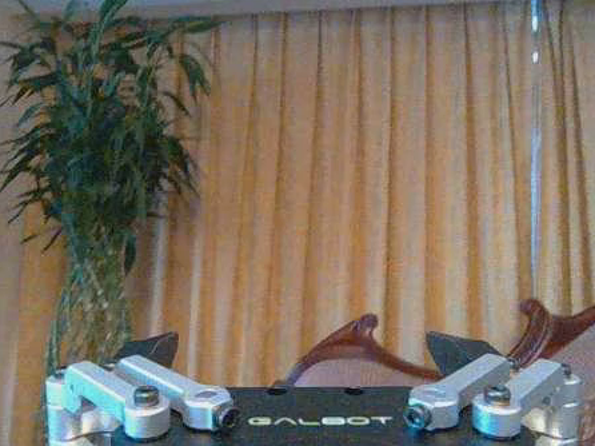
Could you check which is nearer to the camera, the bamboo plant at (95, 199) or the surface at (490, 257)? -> the bamboo plant at (95, 199)
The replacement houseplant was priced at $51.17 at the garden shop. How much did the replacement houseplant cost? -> $51.17
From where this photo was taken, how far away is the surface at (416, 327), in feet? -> 7.8 ft
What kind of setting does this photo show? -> An indoor room with curtains
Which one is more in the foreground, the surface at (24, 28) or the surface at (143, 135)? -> the surface at (143, 135)
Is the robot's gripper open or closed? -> The gripper is open.
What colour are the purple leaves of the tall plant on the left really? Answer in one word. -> Green
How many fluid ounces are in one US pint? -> 16 fluid ounces
